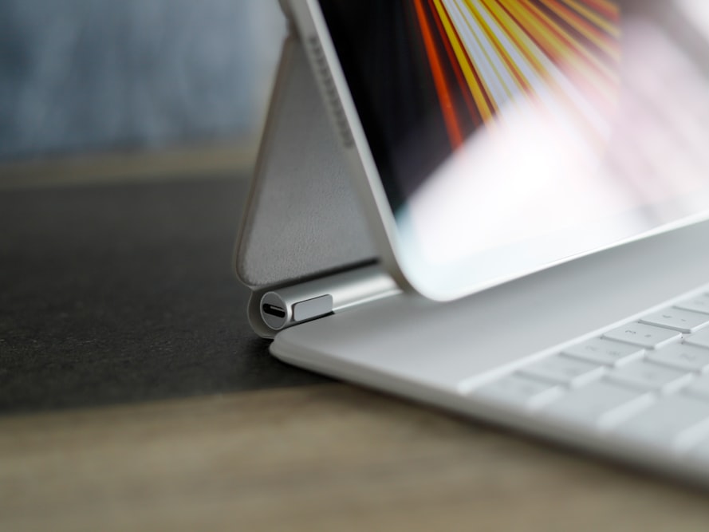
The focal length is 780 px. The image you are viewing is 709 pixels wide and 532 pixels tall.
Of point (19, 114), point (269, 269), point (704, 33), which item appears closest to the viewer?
point (269, 269)

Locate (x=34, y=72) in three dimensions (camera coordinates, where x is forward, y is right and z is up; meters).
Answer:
(1.06, -0.44, 0.26)

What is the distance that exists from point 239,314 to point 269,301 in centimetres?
6

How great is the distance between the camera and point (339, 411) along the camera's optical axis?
30 centimetres

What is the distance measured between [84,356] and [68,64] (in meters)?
0.84

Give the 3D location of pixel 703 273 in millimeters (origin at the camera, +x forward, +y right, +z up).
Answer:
(408, 183, -4)

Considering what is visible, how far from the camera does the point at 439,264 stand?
32 cm

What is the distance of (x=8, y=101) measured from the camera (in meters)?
1.05

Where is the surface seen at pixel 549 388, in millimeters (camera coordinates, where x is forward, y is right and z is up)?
(273, 69, -43)

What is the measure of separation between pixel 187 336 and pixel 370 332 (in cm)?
10

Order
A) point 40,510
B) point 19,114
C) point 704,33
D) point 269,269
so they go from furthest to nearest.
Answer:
point 19,114 > point 704,33 > point 269,269 > point 40,510

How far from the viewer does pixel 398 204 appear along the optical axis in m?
0.32

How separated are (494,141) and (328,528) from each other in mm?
194

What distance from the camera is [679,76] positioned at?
46cm

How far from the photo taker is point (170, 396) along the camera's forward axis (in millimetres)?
315

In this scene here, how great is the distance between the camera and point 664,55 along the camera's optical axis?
0.45 metres

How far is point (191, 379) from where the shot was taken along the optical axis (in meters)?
0.33

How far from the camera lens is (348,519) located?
233mm

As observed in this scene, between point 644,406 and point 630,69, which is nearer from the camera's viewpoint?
point 644,406

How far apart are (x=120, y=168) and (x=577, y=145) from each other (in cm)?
79

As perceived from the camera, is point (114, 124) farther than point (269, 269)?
Yes

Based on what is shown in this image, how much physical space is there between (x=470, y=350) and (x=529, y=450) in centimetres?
6
